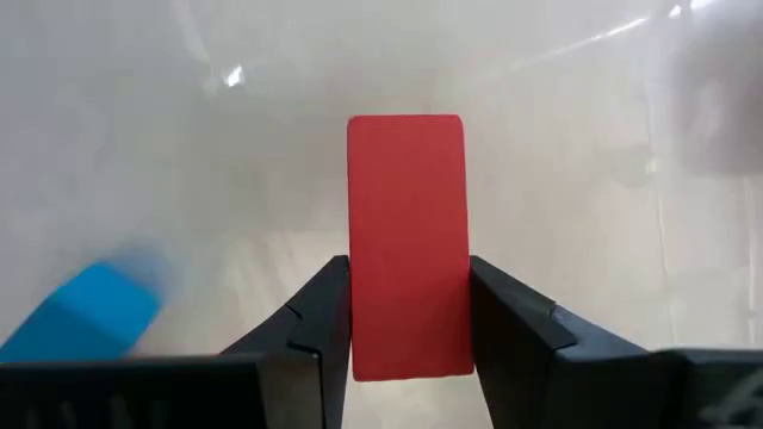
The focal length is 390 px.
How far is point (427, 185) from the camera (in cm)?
9.2
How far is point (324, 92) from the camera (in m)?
0.148
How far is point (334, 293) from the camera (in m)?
0.081
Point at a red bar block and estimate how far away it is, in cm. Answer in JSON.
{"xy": [405, 227], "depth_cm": 9.2}
